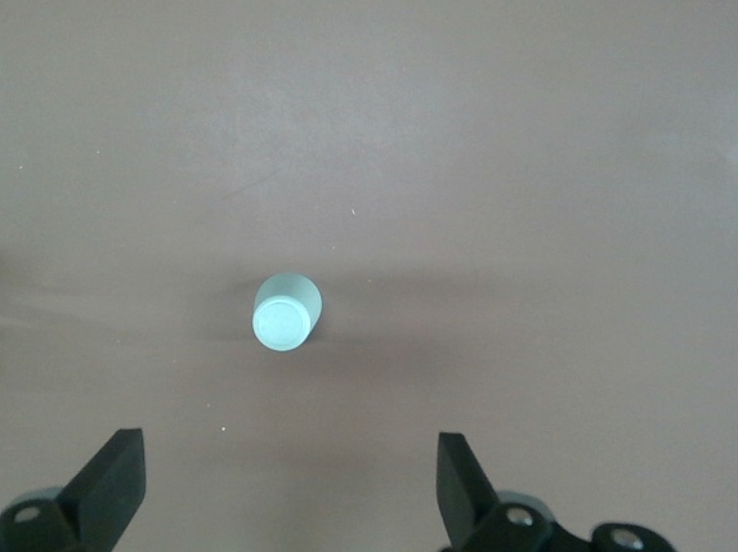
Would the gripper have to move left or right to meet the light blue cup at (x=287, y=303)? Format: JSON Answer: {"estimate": "left"}
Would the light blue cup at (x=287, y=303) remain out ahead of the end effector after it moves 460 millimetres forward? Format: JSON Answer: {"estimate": false}
